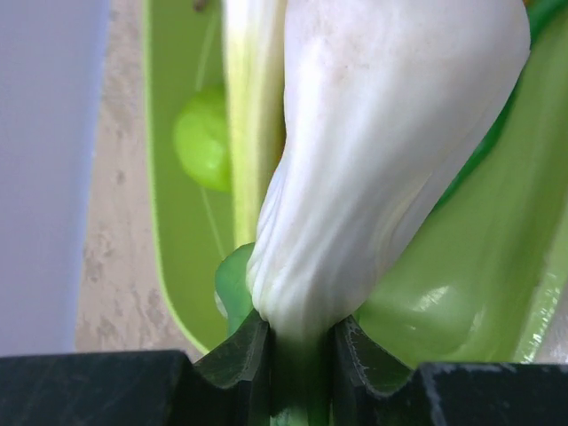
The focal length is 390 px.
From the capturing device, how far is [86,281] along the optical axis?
2.146ft

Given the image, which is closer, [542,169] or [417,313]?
[542,169]

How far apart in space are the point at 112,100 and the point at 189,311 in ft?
0.951

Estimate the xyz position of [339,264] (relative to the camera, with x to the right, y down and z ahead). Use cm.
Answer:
(1.5, 1.4, 10.5)

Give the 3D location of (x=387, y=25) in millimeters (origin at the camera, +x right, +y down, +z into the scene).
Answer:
(22, -40, 81)

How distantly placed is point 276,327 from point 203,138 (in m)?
0.191

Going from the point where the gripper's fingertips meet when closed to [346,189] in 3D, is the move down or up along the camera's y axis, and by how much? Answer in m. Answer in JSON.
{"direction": "up", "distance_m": 0.044}

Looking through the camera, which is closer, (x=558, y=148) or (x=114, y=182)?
(x=558, y=148)

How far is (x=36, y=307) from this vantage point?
2.212 feet

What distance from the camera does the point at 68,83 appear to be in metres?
0.482

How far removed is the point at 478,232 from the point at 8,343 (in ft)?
2.549

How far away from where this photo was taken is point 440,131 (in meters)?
0.089

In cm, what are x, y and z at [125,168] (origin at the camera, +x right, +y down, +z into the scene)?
(-19.6, -5.6, 49.3)

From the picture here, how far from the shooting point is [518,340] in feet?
0.576

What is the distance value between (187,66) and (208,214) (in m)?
0.122

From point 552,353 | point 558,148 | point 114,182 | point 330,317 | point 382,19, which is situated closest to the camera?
point 382,19

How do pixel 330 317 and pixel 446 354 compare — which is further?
pixel 446 354

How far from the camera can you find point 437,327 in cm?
25.7

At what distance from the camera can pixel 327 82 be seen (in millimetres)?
90

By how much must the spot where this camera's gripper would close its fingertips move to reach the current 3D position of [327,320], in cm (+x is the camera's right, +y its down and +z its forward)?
(0.5, -0.7, -3.7)

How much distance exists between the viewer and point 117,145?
49.4cm

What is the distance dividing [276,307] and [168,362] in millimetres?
76

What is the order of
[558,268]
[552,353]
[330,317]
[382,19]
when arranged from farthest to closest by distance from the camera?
1. [552,353]
2. [558,268]
3. [330,317]
4. [382,19]

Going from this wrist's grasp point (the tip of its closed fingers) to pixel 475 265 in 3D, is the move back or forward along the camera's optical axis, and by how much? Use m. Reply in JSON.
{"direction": "forward", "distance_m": 0.089}

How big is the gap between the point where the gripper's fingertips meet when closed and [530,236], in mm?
144

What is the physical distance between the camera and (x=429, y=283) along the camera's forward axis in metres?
0.255

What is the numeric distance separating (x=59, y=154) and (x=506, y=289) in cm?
54.4
